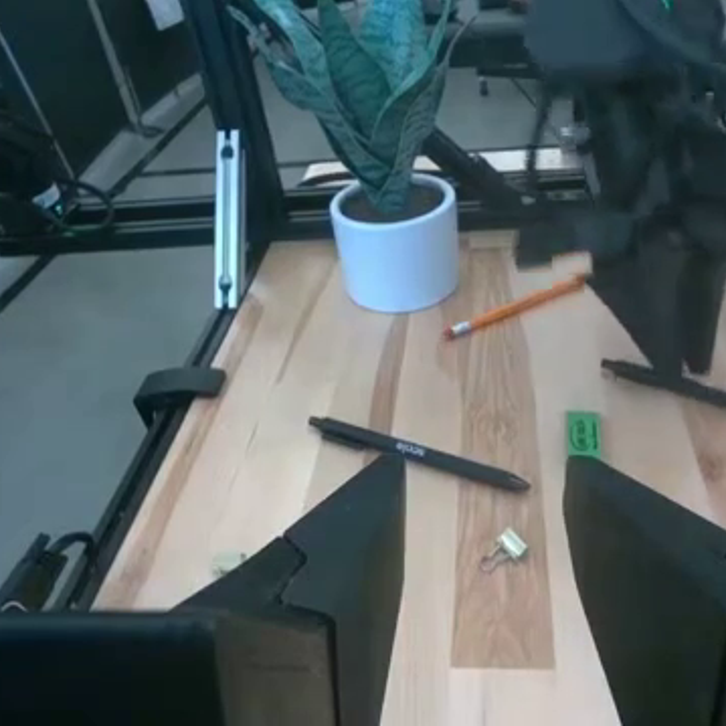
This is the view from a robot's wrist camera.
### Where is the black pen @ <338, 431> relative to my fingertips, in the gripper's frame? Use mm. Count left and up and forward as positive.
[64, -125, 270]

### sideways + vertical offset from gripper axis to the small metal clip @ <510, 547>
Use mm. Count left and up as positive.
[-33, -148]

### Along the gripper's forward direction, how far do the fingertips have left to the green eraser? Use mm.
262

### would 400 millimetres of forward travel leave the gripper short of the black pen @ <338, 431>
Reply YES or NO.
NO.

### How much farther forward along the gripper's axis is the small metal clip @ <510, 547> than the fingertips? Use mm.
185

